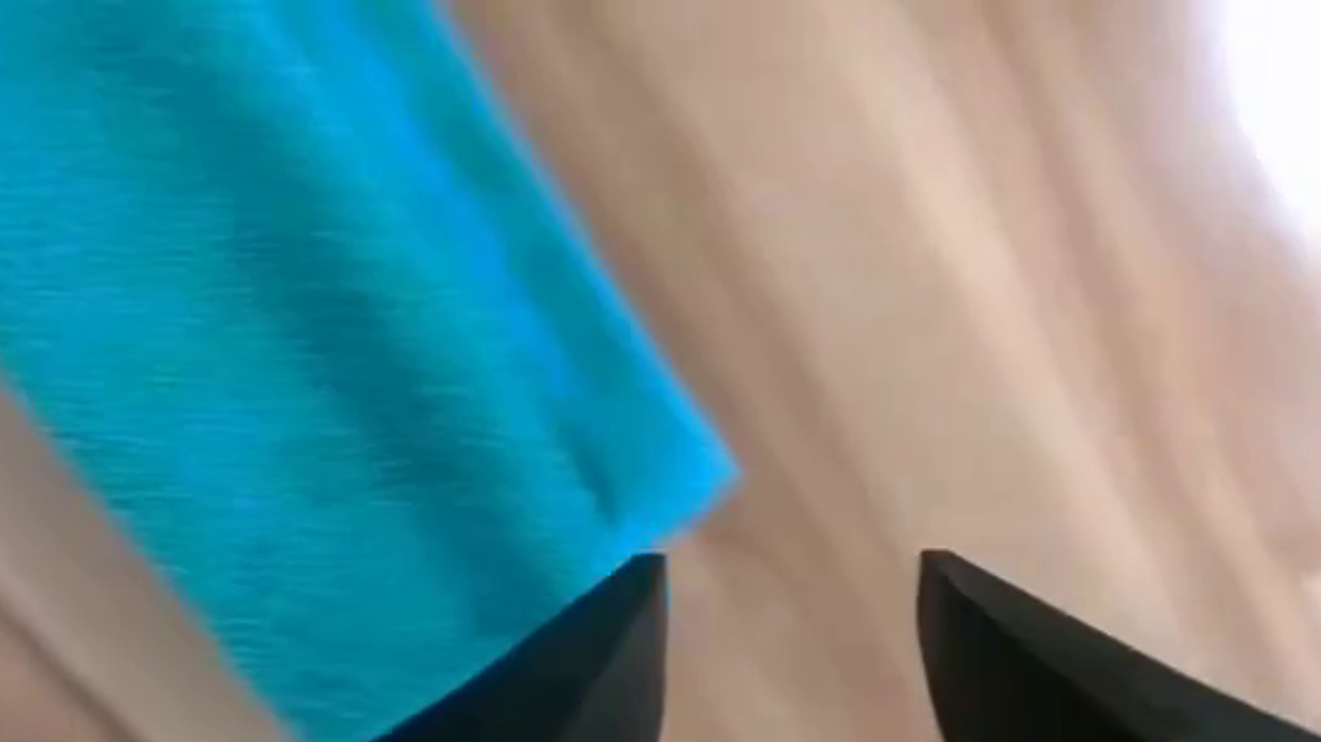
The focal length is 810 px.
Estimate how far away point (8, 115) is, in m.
0.128
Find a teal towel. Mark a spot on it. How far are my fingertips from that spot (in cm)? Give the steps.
Where the fingertips would meet: pixel (804, 589), depth ≈ 10.9 cm
Teal towel: pixel (254, 259), depth ≈ 13.7 cm
Ahead = object depth − fingertip depth = 13.7 − 10.9 = 2.8 cm
Right of the fingertips ≈ -9.1 cm
Down from the fingertips ≈ -5.2 cm
Total distance = √(ahead² + right² + down²) = √(2.8² + (-9.1)² + (-5.2)²) = 10.8 cm
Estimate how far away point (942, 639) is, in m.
0.096
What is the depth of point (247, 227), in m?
0.136
